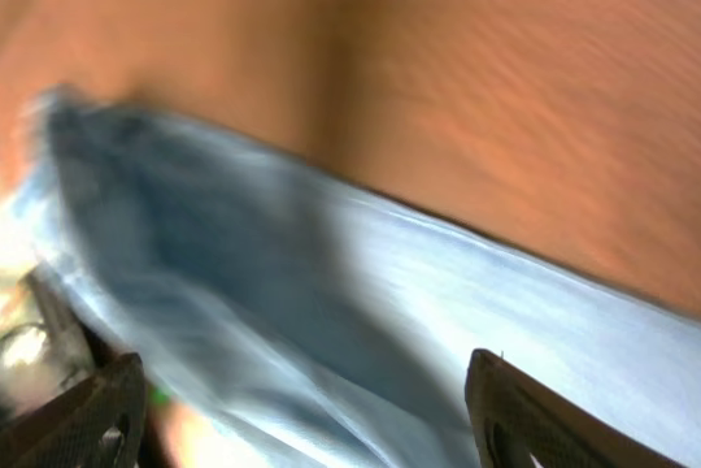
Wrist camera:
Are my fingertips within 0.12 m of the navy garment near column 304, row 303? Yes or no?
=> No.
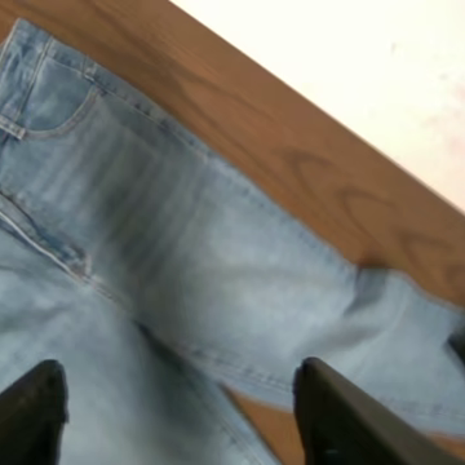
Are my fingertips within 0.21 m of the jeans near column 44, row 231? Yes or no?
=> No.
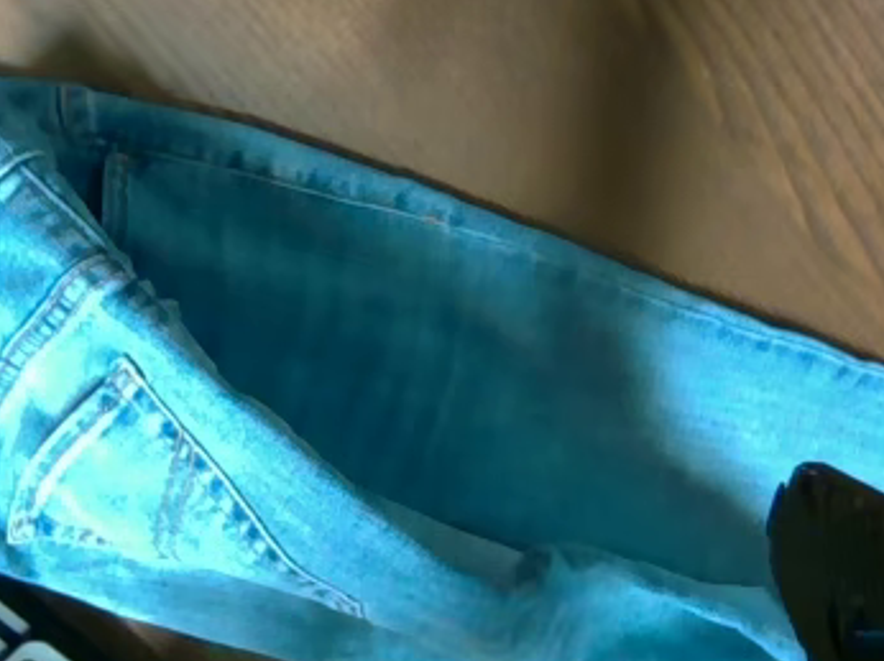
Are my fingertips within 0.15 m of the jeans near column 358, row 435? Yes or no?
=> No.
